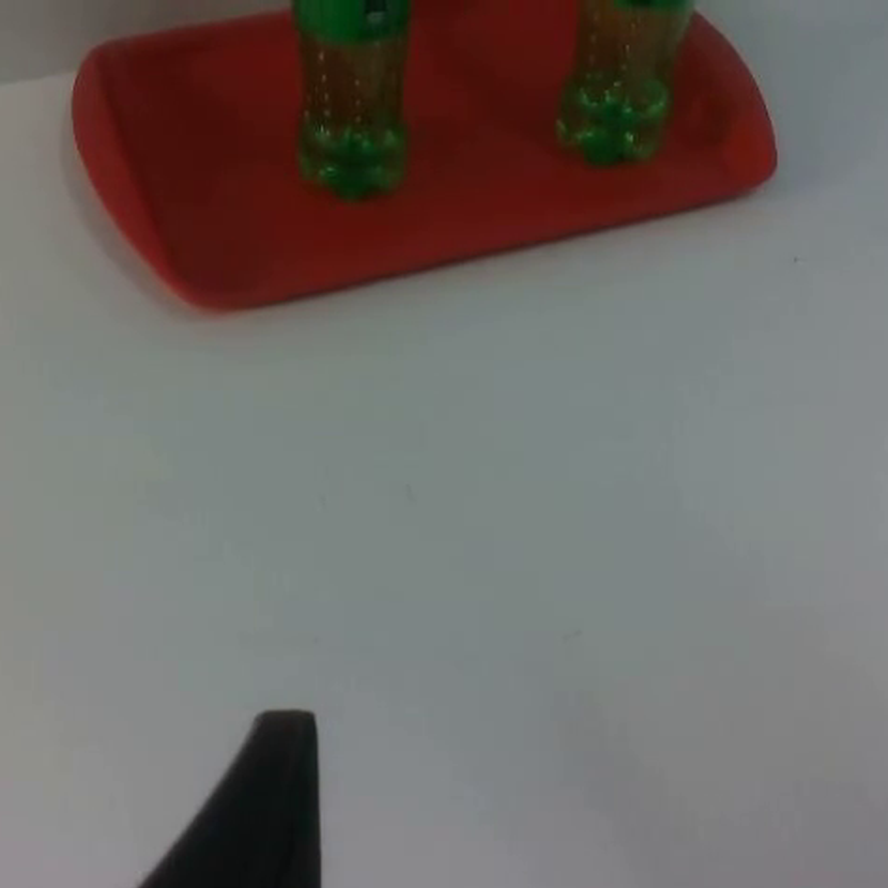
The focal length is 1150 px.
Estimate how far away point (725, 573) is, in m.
0.484
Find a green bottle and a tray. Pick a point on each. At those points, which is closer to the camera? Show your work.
Green bottle: at (353, 38), depth ≈ 56.1 cm
Tray: at (183, 113), depth ≈ 68.6 cm
Comparison: 56.1 < 68.6
Closer to the camera: green bottle
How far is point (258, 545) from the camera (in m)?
0.490
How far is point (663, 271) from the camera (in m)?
0.608
